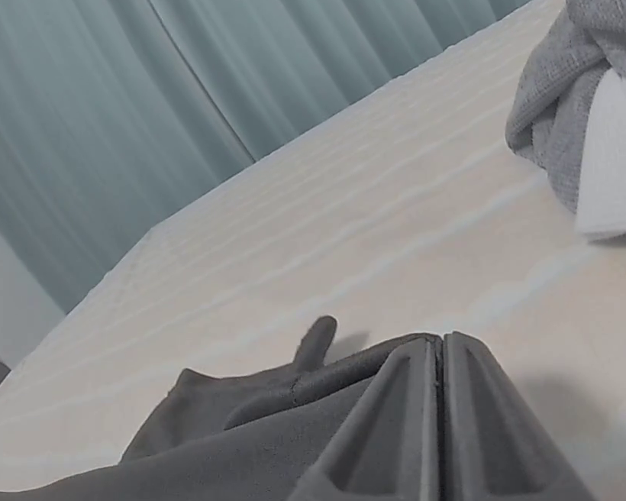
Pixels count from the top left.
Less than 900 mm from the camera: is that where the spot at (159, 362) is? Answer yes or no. Yes
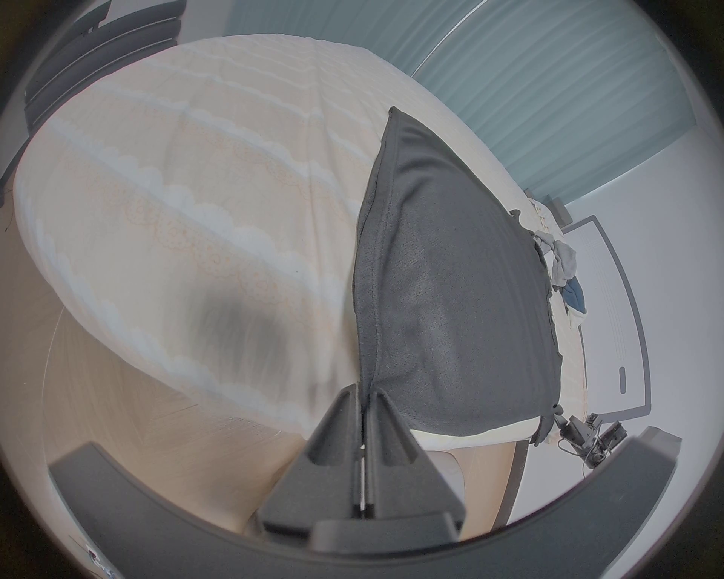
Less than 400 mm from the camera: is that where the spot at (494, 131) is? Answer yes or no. No
